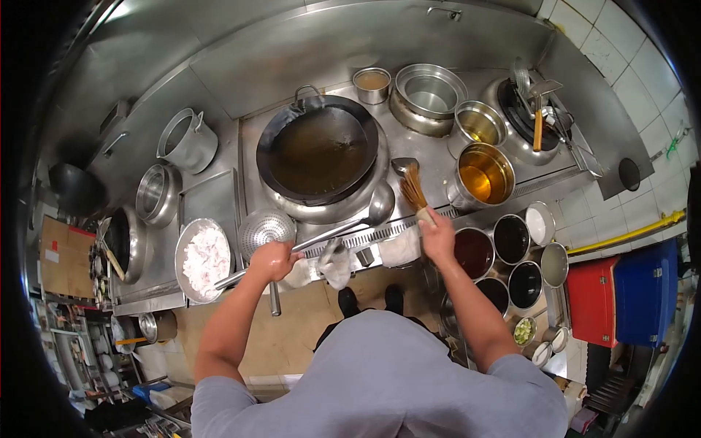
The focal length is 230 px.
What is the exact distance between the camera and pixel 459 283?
1.604 ft

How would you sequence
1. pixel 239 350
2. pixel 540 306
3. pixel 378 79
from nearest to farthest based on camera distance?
pixel 239 350 → pixel 540 306 → pixel 378 79

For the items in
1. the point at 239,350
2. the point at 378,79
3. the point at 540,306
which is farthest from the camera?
the point at 378,79

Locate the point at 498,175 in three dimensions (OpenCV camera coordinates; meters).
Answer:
(0.513, -0.152, 0.720)

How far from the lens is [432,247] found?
1.805 feet

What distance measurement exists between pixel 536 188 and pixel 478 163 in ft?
1.545

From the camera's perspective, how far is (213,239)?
0.736 meters

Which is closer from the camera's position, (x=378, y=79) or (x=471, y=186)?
(x=471, y=186)

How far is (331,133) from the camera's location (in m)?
0.803

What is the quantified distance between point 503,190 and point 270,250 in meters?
0.810

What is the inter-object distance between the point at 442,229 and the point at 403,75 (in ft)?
2.513

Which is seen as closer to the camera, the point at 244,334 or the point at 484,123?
the point at 244,334

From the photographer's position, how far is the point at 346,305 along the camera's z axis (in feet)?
4.856

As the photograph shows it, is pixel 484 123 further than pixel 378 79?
No

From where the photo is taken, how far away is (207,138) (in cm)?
83.5

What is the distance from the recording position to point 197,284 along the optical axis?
685mm

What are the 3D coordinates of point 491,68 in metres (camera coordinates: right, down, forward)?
(0.758, -0.862, 0.935)

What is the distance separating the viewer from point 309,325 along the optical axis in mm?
1449

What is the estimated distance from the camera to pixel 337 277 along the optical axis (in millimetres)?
686

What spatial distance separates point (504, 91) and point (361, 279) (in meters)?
1.449

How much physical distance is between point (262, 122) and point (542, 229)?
4.794 feet

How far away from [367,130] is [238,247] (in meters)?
0.659

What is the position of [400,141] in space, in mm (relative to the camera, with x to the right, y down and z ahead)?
(175, -340, 967)
